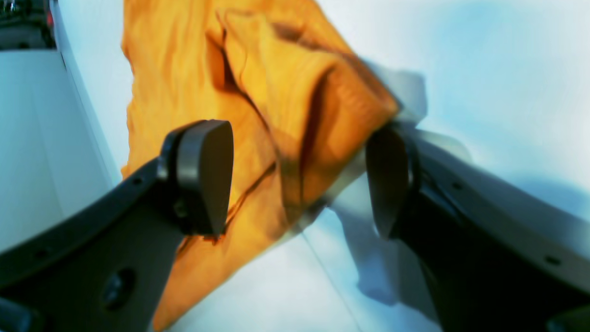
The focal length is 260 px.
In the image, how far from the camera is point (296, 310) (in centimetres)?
15.9

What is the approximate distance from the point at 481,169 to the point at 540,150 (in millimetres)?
14

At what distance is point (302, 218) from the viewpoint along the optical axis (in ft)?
0.450

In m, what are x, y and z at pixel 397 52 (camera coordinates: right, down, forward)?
(0.034, -0.037, 0.086)

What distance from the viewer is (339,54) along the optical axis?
93 millimetres

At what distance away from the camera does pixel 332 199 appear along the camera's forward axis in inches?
4.48

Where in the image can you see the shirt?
(259, 88)

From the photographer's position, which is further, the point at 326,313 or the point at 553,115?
the point at 326,313

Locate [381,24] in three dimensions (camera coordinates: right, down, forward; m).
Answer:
(0.029, -0.047, 0.087)

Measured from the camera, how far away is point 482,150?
2.97 inches

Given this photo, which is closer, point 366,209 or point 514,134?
point 514,134

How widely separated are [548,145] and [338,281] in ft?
0.321

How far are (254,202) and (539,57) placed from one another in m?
0.138

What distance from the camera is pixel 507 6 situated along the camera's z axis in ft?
0.212

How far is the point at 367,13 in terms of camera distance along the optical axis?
9.0 centimetres

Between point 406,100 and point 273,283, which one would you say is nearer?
point 406,100

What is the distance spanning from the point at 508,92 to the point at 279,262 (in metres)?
0.137

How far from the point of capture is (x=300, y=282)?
0.494 ft
